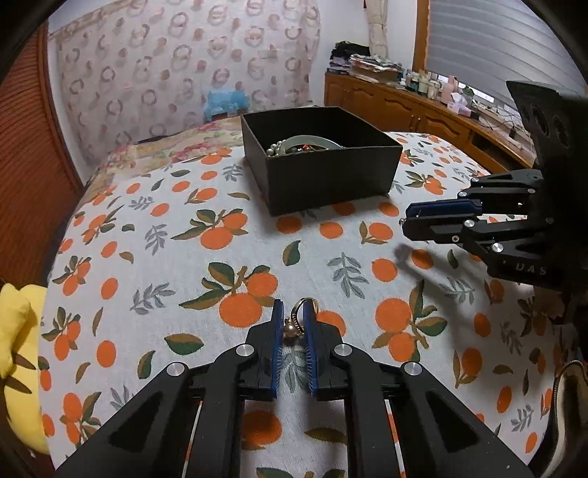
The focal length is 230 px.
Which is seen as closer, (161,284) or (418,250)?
(161,284)

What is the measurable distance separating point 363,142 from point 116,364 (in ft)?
1.01

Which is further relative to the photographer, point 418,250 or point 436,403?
point 418,250

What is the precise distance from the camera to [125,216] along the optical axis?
195 millimetres

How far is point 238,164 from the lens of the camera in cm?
25.0

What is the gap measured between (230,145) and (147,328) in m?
1.00

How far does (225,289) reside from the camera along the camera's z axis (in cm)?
14.6

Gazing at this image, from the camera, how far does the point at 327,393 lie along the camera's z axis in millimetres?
66

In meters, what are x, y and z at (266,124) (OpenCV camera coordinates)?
(-0.032, -0.147, 0.235)

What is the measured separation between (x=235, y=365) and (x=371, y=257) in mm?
128

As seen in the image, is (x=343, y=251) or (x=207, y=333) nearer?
(x=207, y=333)

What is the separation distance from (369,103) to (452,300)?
6.001 ft

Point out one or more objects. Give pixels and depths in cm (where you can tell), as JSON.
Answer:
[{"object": "yellow cushion", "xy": [15, 331]}, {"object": "gold ring", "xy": [302, 319]}, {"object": "bed cover", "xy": [154, 257], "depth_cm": 16.1}, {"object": "floral quilt", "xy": [176, 145], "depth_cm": 98.5}, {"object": "pale curtain", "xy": [184, 66]}, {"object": "cluttered wooden cabinet", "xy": [404, 99], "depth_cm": 113.9}]

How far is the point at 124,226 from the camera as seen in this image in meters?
0.18

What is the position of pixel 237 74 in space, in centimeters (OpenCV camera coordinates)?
(-48.2, -150.4, 145.9)

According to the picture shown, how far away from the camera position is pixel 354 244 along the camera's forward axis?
0.17 meters

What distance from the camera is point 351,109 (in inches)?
65.14

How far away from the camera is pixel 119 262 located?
0.514ft
